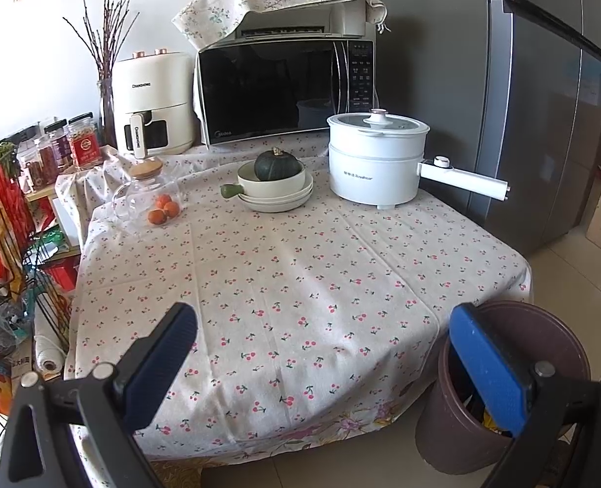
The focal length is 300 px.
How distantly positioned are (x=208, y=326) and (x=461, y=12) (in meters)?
0.860

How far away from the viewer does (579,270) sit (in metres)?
0.780

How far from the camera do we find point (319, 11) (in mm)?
624

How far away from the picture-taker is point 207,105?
2.086 ft

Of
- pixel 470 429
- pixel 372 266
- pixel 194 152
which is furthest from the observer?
pixel 194 152

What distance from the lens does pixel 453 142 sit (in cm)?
70.0

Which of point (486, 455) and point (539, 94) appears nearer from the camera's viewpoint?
point (486, 455)

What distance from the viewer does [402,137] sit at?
55.1cm

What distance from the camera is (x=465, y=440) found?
1.004 feet

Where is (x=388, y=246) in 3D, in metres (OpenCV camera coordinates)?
(0.156, 0.006, 0.525)

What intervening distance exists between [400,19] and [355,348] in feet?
3.132

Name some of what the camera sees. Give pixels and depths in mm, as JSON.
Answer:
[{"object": "white electric pot", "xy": [377, 166], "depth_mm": 588}, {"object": "microwave", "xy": [286, 89], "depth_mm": 674}, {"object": "cherry-print tablecloth", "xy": [286, 286], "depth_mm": 468}]

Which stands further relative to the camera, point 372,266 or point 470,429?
point 372,266

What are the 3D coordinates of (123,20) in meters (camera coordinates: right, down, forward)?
(-0.592, -0.693, 0.642)

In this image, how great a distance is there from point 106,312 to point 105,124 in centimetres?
67.2

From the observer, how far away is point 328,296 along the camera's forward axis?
1.407 ft

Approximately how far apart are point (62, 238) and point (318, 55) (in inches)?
36.14

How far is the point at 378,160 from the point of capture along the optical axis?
22.83 inches
